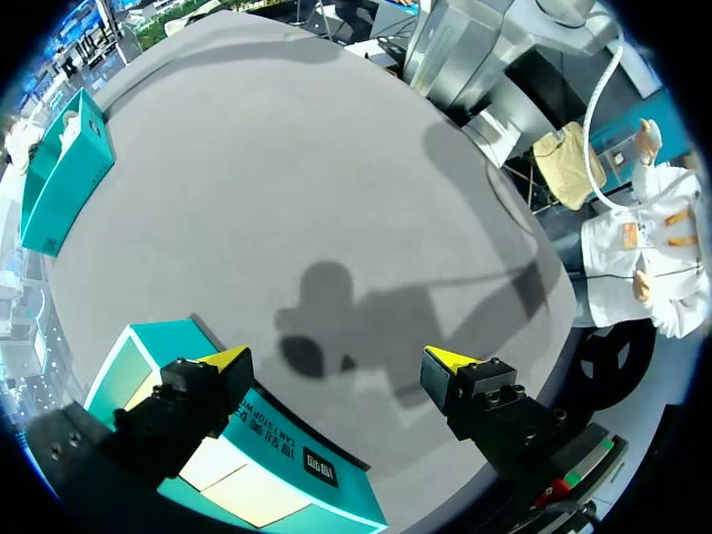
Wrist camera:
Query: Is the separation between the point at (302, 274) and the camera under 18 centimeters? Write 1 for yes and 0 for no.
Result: 0
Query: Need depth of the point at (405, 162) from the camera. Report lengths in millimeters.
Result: 368 millimeters
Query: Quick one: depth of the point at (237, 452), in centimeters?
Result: 14.4 centimeters
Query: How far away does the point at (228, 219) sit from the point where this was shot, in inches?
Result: 12.2 inches
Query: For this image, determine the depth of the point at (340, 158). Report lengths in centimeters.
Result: 35.0 centimeters
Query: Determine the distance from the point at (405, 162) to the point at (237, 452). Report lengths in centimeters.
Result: 45.5 centimeters
